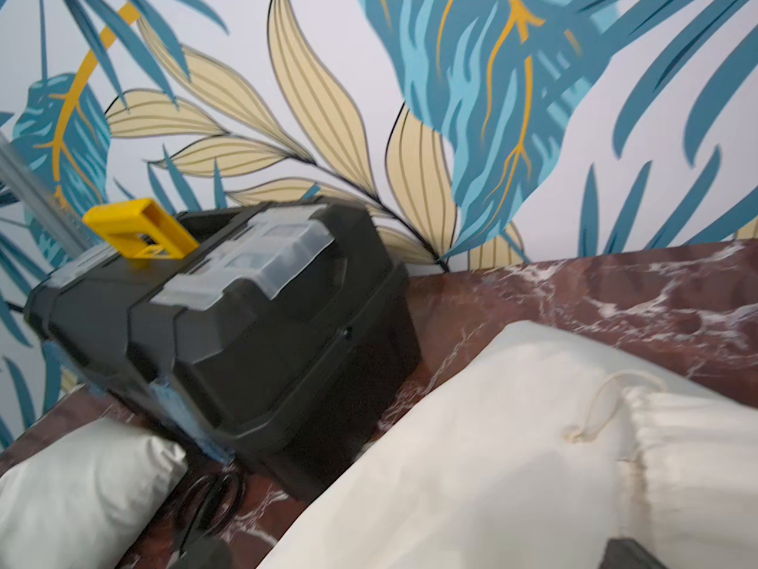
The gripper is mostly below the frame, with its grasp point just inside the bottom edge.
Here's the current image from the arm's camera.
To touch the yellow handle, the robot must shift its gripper 241 millimetres left, 15 millimetres up and 277 millimetres forward.
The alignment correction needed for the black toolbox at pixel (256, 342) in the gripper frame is 105 millimetres left and 33 millimetres down.
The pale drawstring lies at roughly 245 millimetres from the camera.
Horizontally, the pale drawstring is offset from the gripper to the right.
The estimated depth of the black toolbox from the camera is 258 millimetres.
